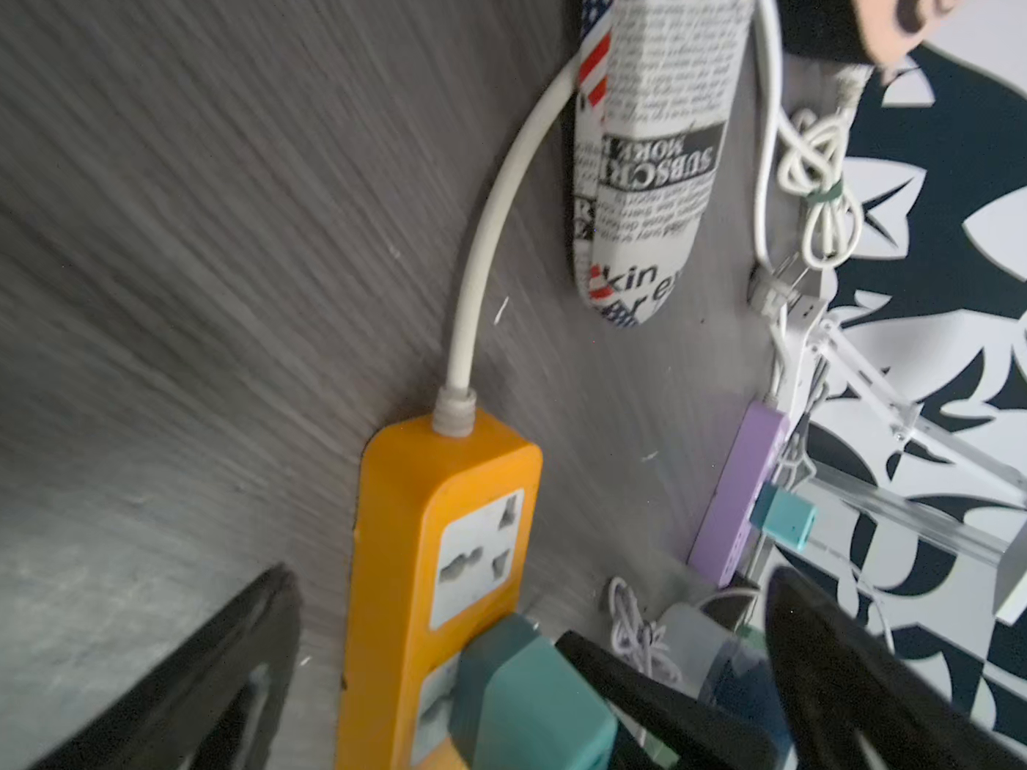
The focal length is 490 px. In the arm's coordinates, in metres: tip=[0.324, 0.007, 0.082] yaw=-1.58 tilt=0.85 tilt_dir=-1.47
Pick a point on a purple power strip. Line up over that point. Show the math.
Purple power strip: at (758, 442)
Spot straight below the gripper: (396, 499)
Offset right in the image ≈ 0.369 m
Offset up in the image ≈ -0.183 m (measured in the arm's xy plane; from this camera angle, the point appears above the landing spot)
Image right, in the arm's axes = (cos(yaw), sin(yaw)) = (cos(-1.58), sin(-1.58)) = (-0.009, -1.000)
Image up, in the arm's axes = (-sin(yaw), cos(yaw)) = (1.000, -0.009)
Move = offset right × image right + offset up × image up = 0.369 × (-0.009, -1.000) + (-0.183) × (1.000, -0.009) = (-0.186, -0.367) m
Goal = tip + move = (0.324, 0.007) + (-0.186, -0.367) = (0.138, -0.360) m
Distance to move = √((-0.186)² + (-0.367)²) = 0.411 m
Lined up before the move (within 0.02 m)? 0.411 ≥ 0.02, so no
